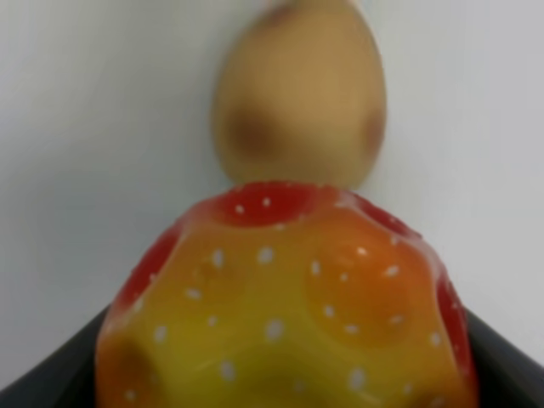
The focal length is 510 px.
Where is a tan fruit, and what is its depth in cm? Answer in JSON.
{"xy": [297, 97], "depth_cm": 15.6}
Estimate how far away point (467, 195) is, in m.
0.209
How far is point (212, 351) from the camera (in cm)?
7.2
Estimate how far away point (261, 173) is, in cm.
16.7
